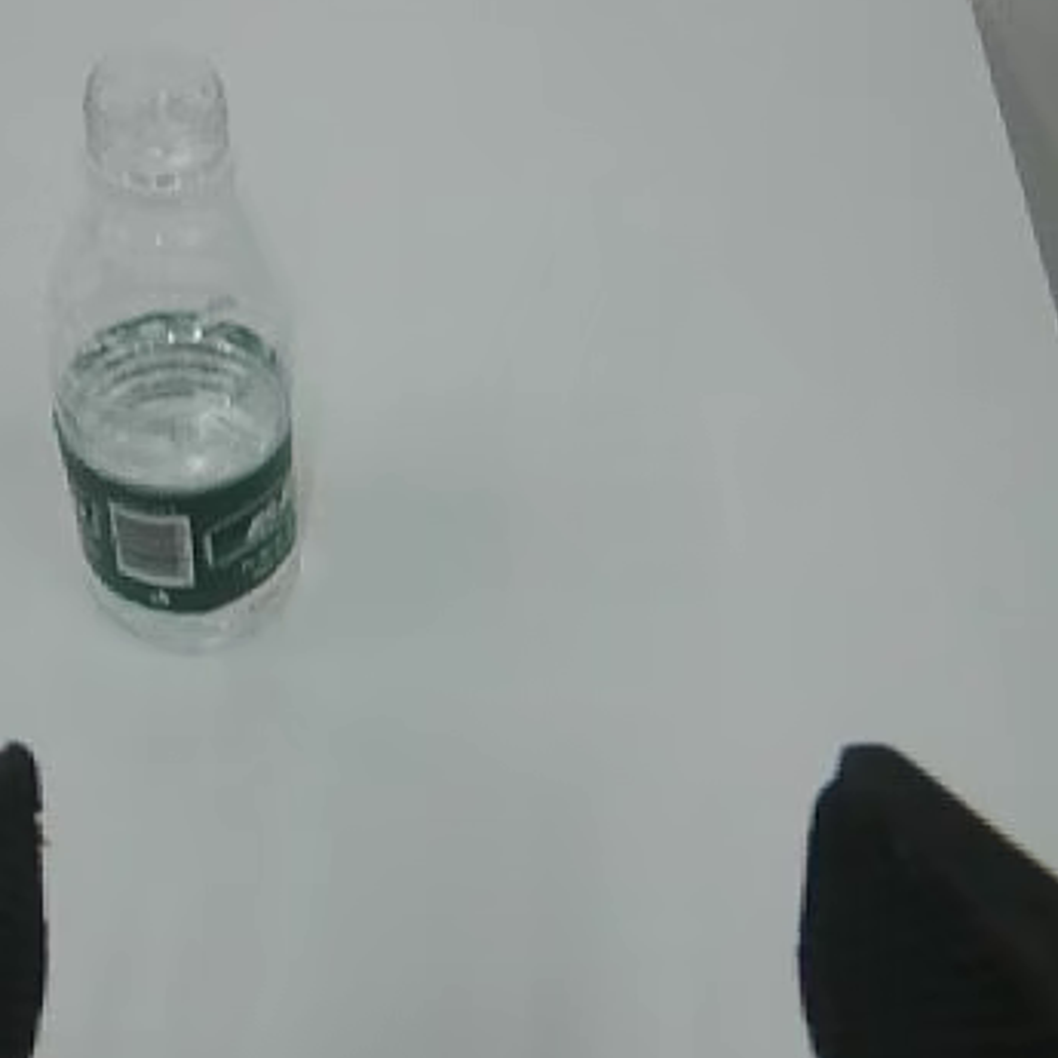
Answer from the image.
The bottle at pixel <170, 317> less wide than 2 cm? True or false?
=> False.
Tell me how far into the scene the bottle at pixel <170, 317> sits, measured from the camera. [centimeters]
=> 34.2 cm.
